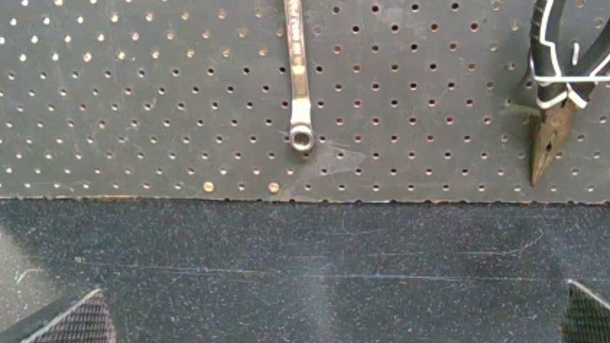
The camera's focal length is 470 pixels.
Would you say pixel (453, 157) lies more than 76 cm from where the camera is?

no

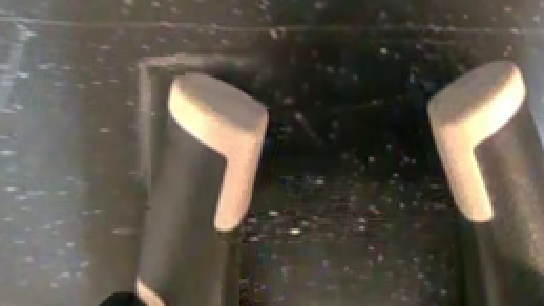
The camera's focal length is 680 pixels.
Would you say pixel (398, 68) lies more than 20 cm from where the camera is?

no

